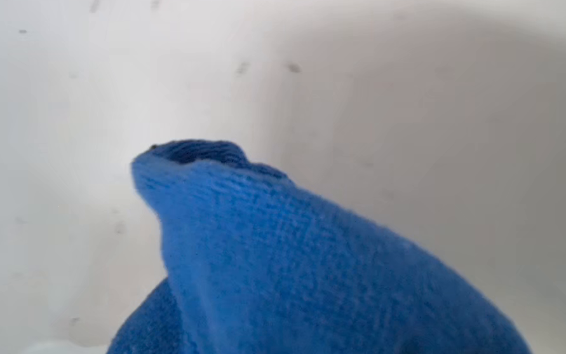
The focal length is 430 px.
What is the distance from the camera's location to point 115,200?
20.7 cm

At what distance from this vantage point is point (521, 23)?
160mm

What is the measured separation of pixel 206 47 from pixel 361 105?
79 mm

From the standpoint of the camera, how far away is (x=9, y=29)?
9.67 inches

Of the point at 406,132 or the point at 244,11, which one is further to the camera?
the point at 244,11

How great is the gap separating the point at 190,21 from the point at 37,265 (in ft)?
0.446

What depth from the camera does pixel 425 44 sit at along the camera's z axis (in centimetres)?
17.0

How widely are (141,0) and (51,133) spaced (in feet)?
0.262

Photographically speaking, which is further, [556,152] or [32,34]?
[32,34]

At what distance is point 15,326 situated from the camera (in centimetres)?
21.5

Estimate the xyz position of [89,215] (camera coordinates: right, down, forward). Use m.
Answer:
(-0.094, 0.017, 0.210)

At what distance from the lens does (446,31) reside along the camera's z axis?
0.168 m

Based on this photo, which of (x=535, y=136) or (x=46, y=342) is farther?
(x=46, y=342)

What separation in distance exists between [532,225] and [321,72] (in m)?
0.098

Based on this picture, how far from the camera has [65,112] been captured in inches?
8.82

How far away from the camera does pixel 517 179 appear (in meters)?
0.153

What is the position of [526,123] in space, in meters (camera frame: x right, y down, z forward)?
(0.090, -0.018, 0.155)
